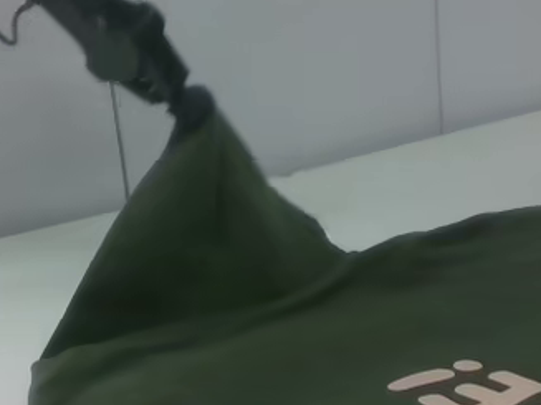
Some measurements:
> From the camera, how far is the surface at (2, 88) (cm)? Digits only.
87.7
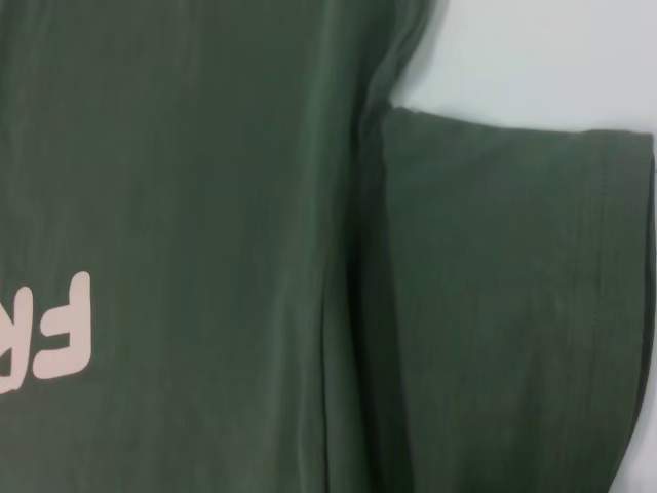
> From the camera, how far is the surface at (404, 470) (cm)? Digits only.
20.9
